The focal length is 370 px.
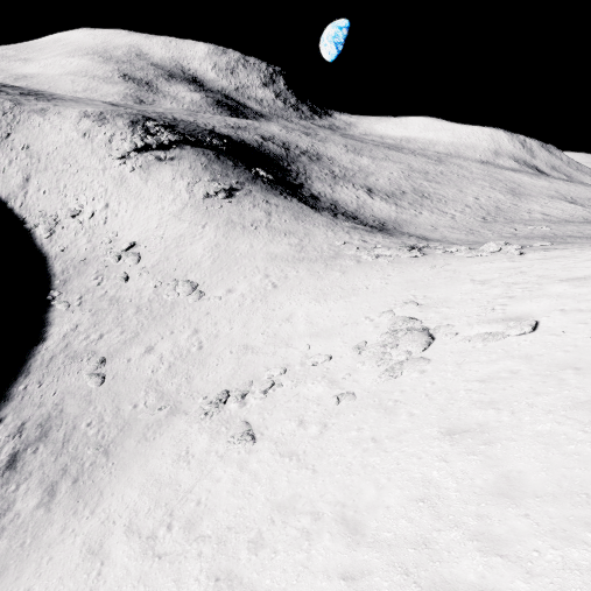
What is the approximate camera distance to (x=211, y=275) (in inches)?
1303

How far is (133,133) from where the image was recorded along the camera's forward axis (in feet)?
164

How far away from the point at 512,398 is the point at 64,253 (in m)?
40.8

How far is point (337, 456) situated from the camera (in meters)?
11.2

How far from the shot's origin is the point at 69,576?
33.4 ft

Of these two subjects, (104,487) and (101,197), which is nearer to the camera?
(104,487)

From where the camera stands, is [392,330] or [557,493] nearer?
[557,493]

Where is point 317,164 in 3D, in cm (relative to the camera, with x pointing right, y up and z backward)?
(430, 2702, -7791)

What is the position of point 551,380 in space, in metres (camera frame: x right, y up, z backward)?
(6.50, -2.17, -9.86)

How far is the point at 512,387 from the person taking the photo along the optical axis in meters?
10.3

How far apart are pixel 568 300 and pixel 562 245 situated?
36.2ft

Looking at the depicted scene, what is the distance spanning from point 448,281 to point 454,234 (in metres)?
29.0

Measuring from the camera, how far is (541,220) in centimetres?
5560

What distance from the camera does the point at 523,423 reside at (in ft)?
29.5

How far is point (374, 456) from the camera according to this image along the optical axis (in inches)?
409

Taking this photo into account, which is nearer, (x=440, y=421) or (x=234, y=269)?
(x=440, y=421)

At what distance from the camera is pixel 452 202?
215ft

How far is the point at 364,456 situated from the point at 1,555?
12.1 metres

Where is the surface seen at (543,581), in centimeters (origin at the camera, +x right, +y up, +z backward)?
(373, -432, -580)

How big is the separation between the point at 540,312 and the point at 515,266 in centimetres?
644

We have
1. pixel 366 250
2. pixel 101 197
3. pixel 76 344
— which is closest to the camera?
pixel 76 344

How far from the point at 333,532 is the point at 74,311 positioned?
96.3ft

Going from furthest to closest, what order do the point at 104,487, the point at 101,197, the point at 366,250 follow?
the point at 101,197 → the point at 366,250 → the point at 104,487
